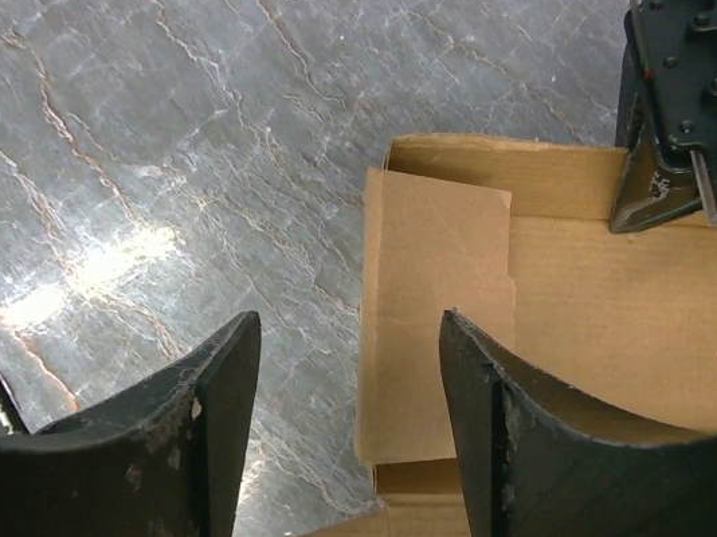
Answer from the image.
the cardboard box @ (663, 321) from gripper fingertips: 14.6 cm
